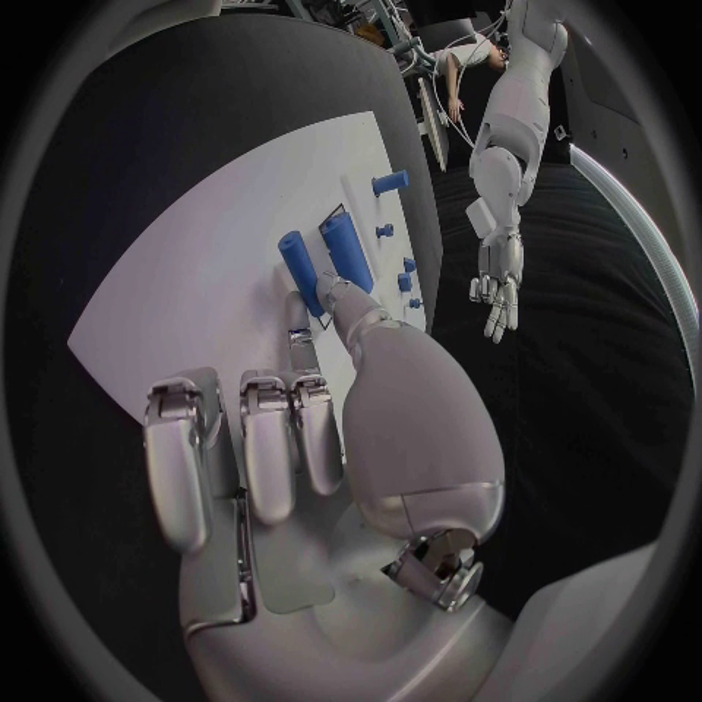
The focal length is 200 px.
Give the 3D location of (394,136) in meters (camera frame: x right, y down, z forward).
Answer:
(0.095, -0.336, 0.292)

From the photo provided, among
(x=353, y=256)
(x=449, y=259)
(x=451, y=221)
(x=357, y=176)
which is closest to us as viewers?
(x=353, y=256)

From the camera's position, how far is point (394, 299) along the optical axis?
0.277m

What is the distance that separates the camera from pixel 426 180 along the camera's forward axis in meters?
0.484

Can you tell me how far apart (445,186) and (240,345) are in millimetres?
2343

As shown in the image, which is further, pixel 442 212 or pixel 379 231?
pixel 442 212

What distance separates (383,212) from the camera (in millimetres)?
240

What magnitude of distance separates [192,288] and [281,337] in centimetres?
6.6

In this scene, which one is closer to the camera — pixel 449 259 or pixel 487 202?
pixel 487 202

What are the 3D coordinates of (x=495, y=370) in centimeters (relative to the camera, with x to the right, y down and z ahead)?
(61.4, 6.7, 67.1)

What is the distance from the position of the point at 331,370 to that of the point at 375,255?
126 millimetres

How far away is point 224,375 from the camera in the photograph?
0.105 meters

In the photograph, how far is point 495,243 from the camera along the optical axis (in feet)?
0.930

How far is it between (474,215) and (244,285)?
342mm

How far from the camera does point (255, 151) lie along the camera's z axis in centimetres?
10.4

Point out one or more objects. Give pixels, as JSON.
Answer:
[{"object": "small blue peg", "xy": [300, 266]}]

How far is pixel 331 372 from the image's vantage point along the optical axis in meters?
0.182

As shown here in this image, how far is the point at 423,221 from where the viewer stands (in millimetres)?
444
